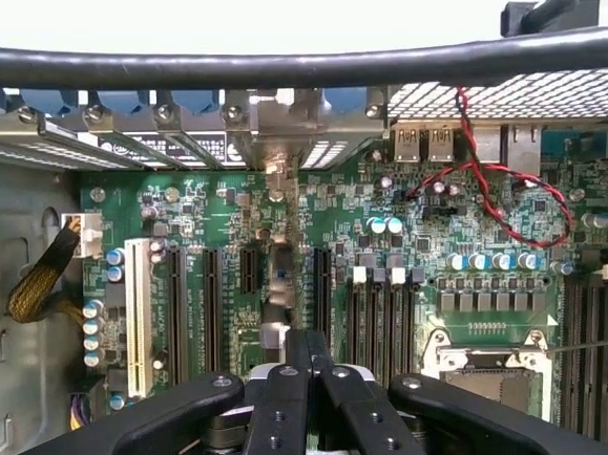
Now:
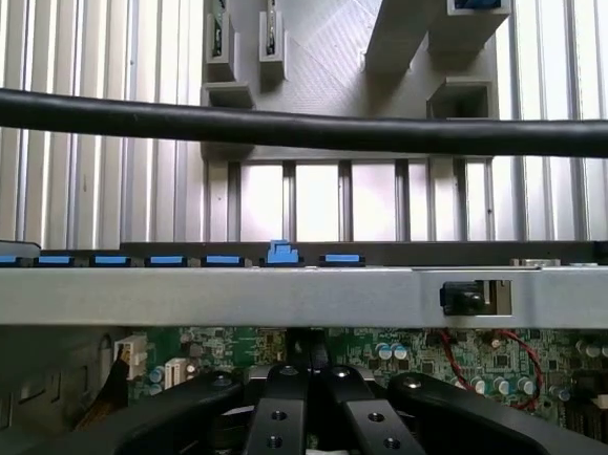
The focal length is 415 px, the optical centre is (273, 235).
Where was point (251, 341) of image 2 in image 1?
[225, 217]
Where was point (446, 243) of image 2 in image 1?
hidden
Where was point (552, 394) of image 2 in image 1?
[553, 270]
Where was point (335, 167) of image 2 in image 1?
hidden
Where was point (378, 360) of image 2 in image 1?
[369, 235]
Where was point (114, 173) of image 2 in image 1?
hidden
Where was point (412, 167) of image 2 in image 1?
hidden
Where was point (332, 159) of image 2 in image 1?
hidden
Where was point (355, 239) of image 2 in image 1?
hidden
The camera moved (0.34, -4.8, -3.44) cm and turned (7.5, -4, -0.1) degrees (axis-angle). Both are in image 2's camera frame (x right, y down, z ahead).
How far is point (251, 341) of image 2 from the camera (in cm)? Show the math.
Same point in image 1: (225, 217)
Lens distortion: small
Without the rotation = (225, 217) rotated by (-7.5, 4, 0.1) degrees = (254, 271)
Shift in y = 271 - 341 = -70 px
Pixels from centre = 271 - 235 = 36 px
Depth = (focal length · move down - pixels from centre · move ahead) / shift = (415 · (-4.8) - 36 · (-3.44)) / (-70) = (-1992 - (-123.84)) / (-70) = -1868.16 / (-70) = 26.7 cm
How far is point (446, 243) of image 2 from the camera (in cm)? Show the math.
Same point in image 1: hidden, so can't triangulate
Estimated depth ≈ 26.6 cm
